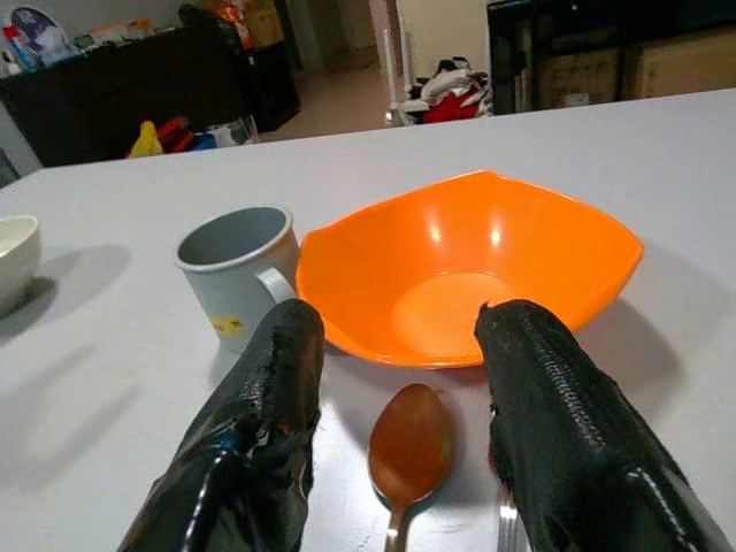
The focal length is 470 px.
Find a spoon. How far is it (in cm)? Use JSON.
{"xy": [411, 446], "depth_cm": 23.2}
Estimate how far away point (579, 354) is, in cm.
7.3
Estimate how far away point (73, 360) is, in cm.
37.0
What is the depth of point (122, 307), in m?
0.421
